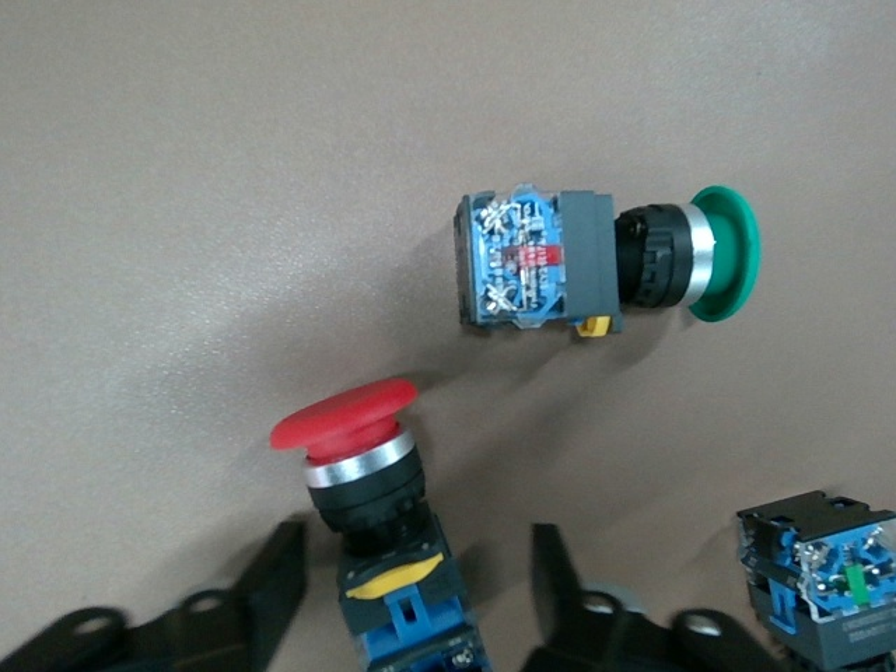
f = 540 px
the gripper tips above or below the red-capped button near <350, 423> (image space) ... below
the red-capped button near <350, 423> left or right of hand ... left
